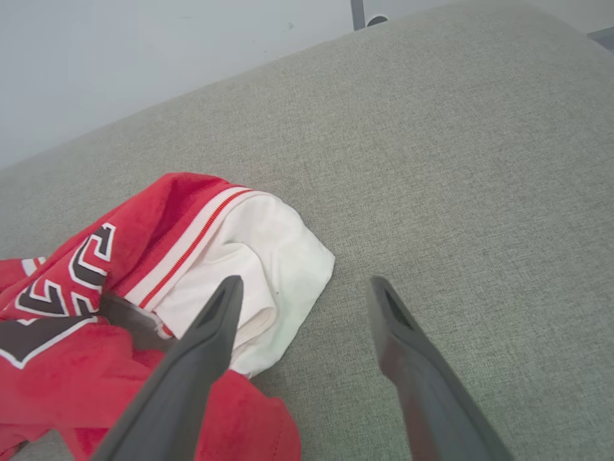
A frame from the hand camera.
depth reading for the surface at x=422, y=296 (centimetres)	18
viewer distance to the surface at x=199, y=29 (centimetres)	48
depth at the surface at x=595, y=61 (centimetres)	26
foreground pick, the surface at x=89, y=203 vs the surface at x=213, y=104	surface at x=89, y=203
the surface at x=138, y=127 depth (centimetres)	35
estimated depth of the surface at x=481, y=94 (centimetres)	25
est. distance the surface at x=199, y=29 to the surface at x=213, y=104 (centimetres)	24
